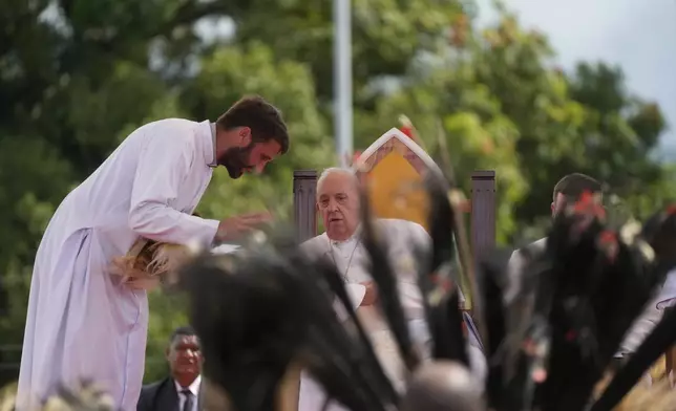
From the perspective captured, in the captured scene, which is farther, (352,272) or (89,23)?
(89,23)

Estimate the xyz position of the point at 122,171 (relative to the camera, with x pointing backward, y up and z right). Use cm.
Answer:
(-850, 12, -76)

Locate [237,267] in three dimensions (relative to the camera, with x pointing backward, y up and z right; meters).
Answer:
(-3.97, -0.10, -0.16)

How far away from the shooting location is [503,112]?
38105 mm

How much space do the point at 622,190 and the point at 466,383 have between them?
1.79m

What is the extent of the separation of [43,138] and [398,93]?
20.1 ft

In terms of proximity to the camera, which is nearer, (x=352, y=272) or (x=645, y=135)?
(x=352, y=272)

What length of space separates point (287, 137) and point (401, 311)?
4.16 m

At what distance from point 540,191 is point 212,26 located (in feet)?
20.8

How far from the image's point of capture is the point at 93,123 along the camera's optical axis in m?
30.5

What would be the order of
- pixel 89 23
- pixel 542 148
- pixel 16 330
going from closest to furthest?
1. pixel 16 330
2. pixel 89 23
3. pixel 542 148

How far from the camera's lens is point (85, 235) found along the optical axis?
8595 mm

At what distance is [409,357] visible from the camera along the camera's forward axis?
428 centimetres

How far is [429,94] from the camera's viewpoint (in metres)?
35.2

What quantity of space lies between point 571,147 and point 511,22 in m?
2.40

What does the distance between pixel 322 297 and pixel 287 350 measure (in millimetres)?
185

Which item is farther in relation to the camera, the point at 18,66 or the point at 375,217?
the point at 18,66

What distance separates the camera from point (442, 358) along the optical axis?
4266mm

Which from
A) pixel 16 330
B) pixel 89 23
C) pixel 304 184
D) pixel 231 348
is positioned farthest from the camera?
pixel 89 23

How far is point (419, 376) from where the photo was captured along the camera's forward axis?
3.79m

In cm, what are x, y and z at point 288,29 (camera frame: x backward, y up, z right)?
(-3445, 250, -71)

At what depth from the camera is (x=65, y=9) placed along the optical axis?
107ft

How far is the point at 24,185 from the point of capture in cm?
2945
